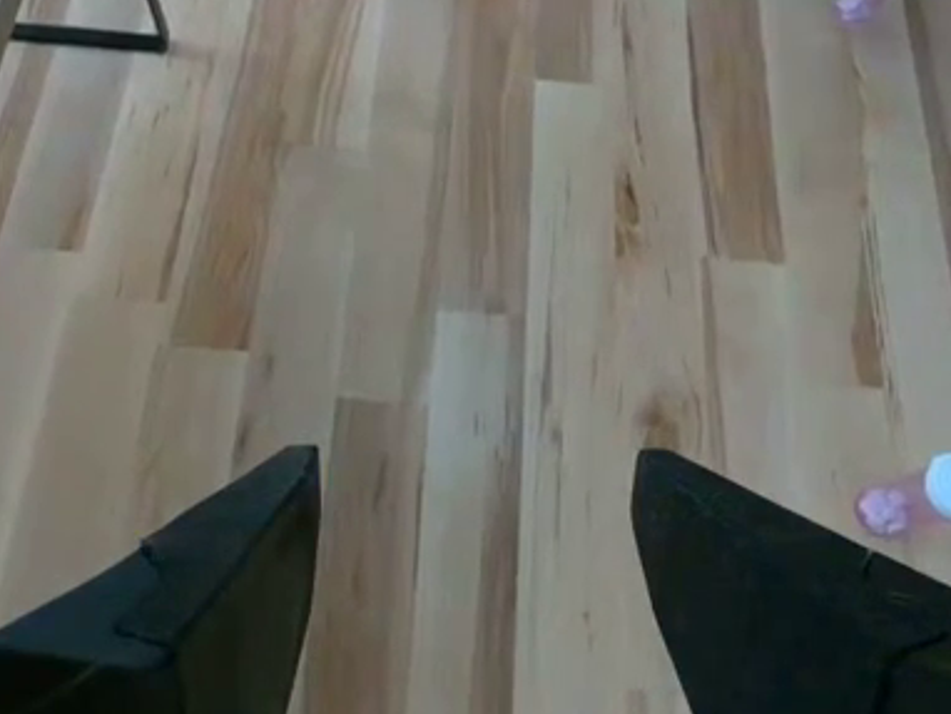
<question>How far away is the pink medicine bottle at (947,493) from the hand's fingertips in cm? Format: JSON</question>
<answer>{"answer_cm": 28.7}</answer>
